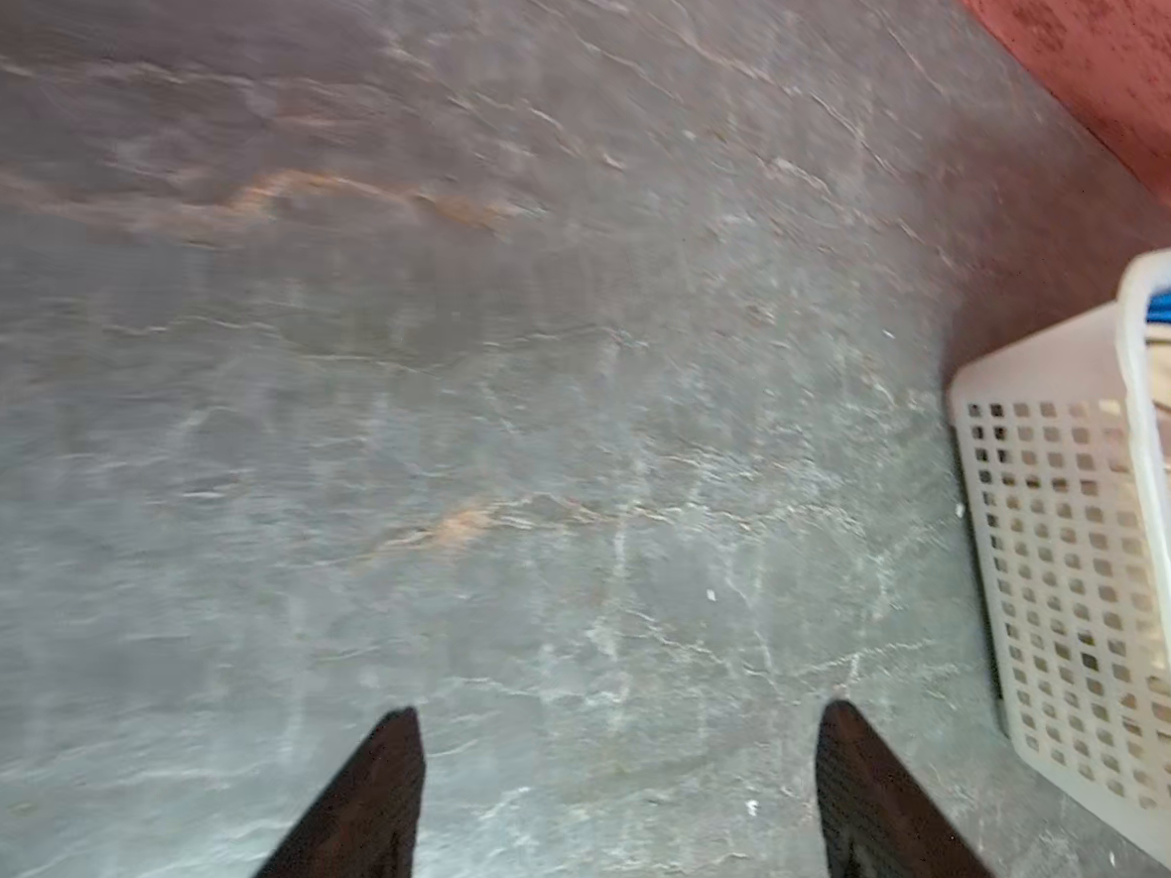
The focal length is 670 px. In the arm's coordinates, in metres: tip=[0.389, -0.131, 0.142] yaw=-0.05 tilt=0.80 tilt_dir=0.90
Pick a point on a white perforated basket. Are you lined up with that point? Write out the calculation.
White perforated basket: pixel (1105, 701)
Where the gripper would land if lowered straight down: (387, 601)
Error right in the image ≈ 0.289 m
Error up in the image ≈ -0.057 m
Image right, in the arm's axes = (cos(yaw), sin(yaw)) = (cos(-0.05), sin(-0.05)) = (0.999, -0.050)
Image up, in the arm's axes = (-sin(yaw), cos(yaw)) = (0.050, 0.999)
Move = error right · image right + error up · image up = 0.289 · (0.999, -0.050) + (-0.057) · (0.050, 0.999) = (0.286, -0.071) m
Target = tip + move = (0.389, -0.131) + (0.286, -0.071) = (0.675, -0.202) m
Distance to move = √(0.286² + (-0.071)²) = 0.295 m
Lined up (within 0.02 m)? 0.295 ≥ 0.02, so no
